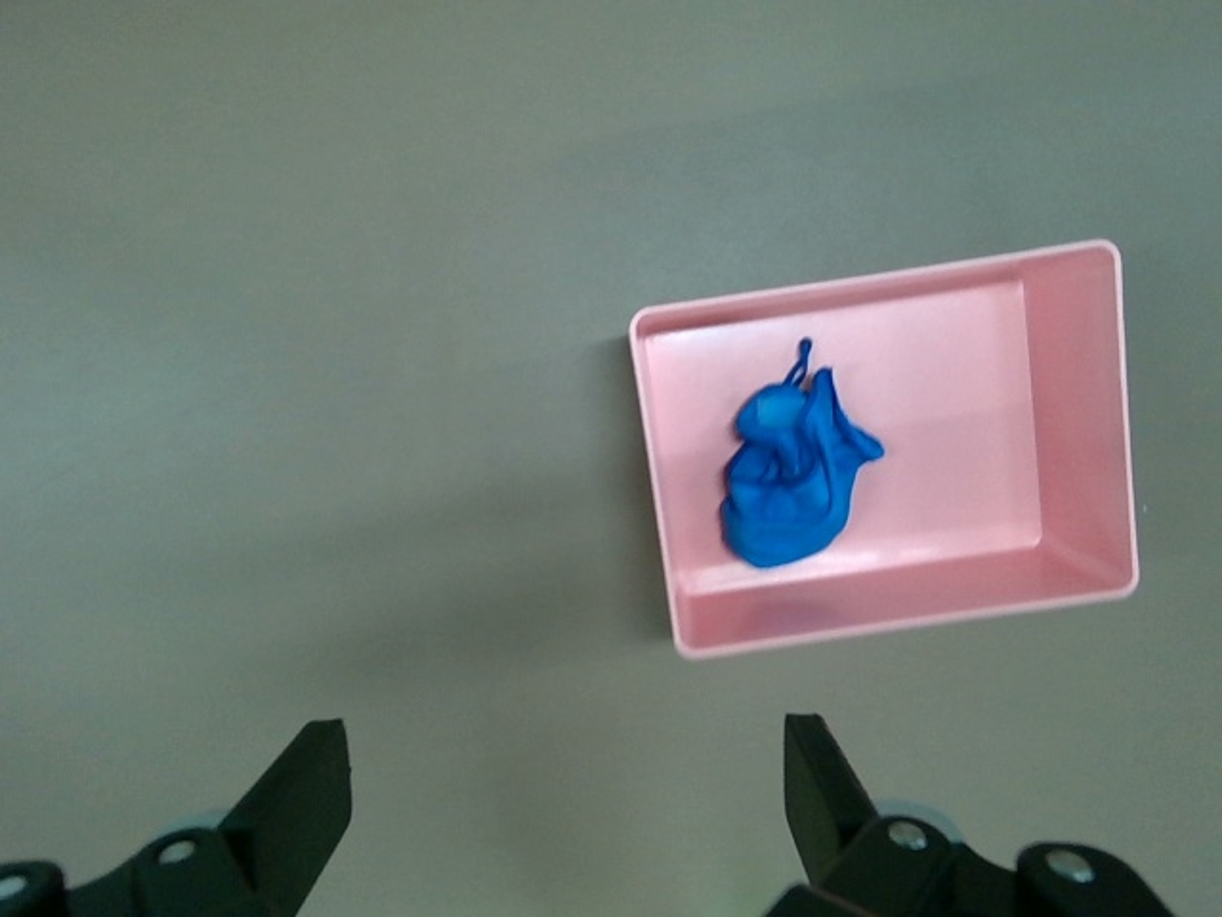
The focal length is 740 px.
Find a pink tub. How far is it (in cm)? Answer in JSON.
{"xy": [982, 367], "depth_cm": 57.6}
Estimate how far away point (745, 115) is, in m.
0.552
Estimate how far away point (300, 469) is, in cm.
60.0
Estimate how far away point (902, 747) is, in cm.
62.2
